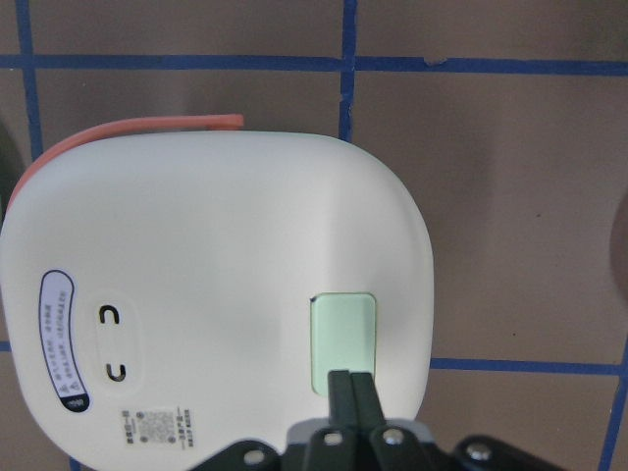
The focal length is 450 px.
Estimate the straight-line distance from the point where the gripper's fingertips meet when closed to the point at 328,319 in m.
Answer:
0.032

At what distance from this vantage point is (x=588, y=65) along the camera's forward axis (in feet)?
1.056

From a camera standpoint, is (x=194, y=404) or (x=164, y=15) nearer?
(x=194, y=404)

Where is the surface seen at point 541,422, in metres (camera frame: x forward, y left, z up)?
(0.391, -0.191, -0.164)

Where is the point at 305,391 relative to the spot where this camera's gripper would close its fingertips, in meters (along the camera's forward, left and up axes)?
(0.024, 0.017, -0.004)

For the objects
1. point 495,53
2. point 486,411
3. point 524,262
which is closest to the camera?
point 495,53

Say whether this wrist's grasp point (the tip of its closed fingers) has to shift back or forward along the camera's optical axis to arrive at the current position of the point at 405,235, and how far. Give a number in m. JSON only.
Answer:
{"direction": "forward", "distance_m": 0.020}

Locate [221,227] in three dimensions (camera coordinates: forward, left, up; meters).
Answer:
(0.170, 0.037, 0.002)

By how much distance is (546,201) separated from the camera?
13.62 inches

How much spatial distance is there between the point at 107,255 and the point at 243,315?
57 millimetres

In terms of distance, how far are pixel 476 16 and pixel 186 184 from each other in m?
0.255

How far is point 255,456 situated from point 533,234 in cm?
31.2

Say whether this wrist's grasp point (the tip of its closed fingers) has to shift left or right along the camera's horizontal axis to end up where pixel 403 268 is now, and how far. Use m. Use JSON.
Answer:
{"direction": "right", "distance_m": 0.022}

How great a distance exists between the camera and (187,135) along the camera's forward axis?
184 millimetres

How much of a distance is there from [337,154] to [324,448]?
0.108 metres

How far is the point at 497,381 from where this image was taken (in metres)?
0.383

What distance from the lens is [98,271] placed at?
175mm

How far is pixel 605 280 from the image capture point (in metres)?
0.359

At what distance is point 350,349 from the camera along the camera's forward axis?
17.9 cm

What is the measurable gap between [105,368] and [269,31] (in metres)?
0.249

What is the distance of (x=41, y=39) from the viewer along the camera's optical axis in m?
0.332

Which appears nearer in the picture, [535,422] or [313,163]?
[313,163]

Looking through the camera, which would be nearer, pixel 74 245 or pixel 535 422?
pixel 74 245

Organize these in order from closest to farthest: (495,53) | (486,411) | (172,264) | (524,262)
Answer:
(172,264), (495,53), (524,262), (486,411)

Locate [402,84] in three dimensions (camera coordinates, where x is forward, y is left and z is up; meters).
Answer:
(0.330, -0.060, 0.107)

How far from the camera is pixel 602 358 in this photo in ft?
1.229

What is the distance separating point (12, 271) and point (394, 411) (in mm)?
167
